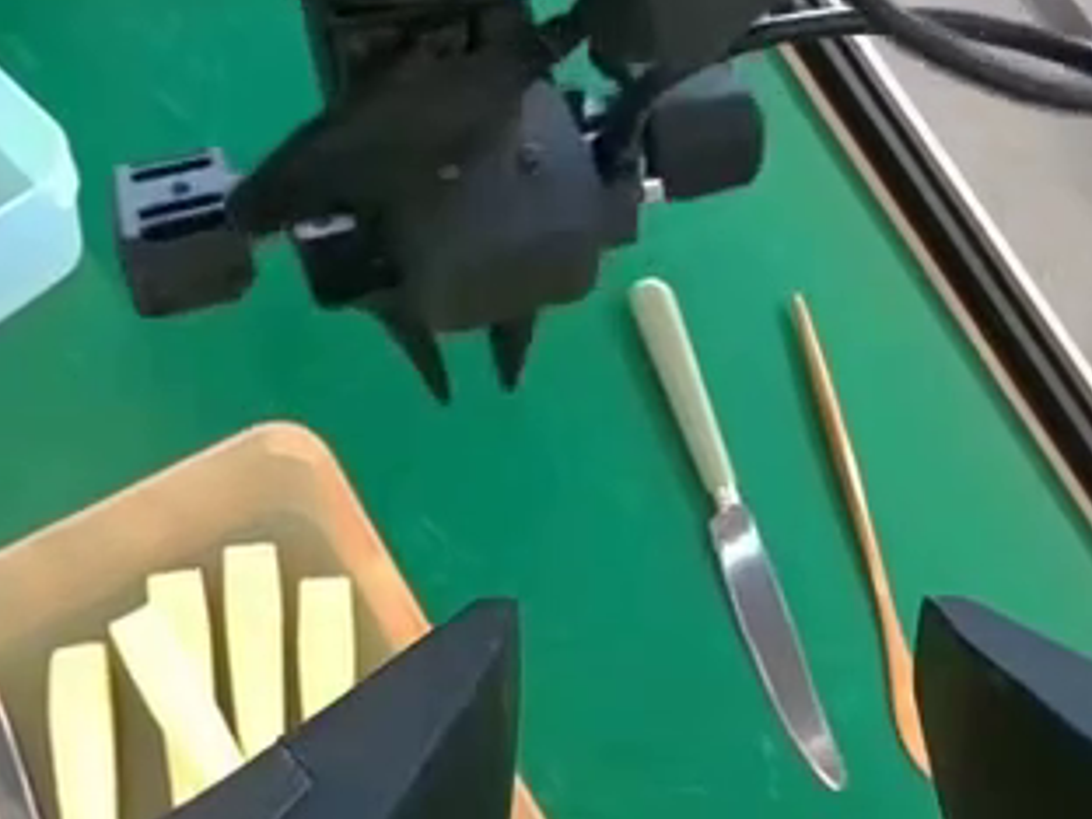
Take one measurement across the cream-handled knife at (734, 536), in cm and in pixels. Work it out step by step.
True span ≈ 21.6 cm
Edges: (642, 281), (823, 781)
Span in pixels = √((823 - 642)² + (781 - 281)²) = 532 px
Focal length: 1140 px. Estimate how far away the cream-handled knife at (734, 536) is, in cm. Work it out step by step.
Distance = focal length × true span / span in pixels = 1140 × 21.6 / 532 = 46.3 cm
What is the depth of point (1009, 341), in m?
0.519
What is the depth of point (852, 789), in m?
0.436
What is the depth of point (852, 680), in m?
0.452
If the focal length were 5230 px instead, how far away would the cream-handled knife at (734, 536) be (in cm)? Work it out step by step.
Distance = focal length × true span / span in pixels = 5230 × 21.6 / 532 = 212.3 cm
